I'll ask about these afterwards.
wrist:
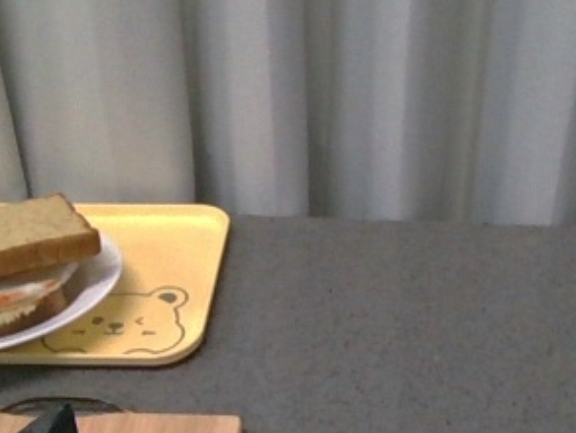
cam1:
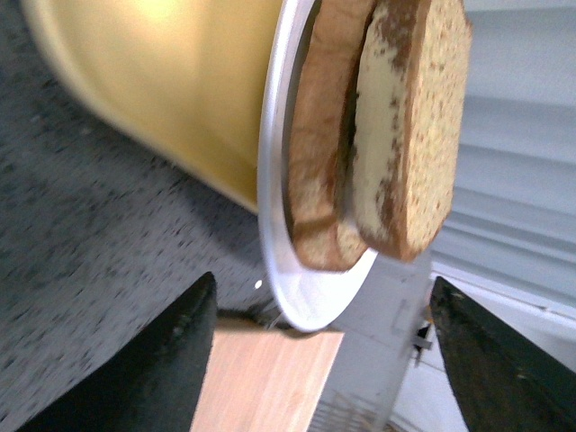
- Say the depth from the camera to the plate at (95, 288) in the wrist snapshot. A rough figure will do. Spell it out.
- fifty-seven centimetres
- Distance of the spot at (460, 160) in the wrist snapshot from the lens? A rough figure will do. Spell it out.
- seventy-six centimetres
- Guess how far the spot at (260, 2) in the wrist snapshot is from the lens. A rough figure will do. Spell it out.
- sixty-six centimetres
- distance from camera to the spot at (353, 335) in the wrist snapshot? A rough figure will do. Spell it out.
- fifty-eight centimetres
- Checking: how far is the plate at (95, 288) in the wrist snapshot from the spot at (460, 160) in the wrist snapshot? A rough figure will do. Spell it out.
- thirty-seven centimetres
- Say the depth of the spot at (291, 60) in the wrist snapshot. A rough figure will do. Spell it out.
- seventy centimetres
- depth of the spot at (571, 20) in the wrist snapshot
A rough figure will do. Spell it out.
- sixty-four centimetres
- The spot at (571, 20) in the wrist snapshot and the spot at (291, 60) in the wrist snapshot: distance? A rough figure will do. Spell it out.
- twenty-four centimetres
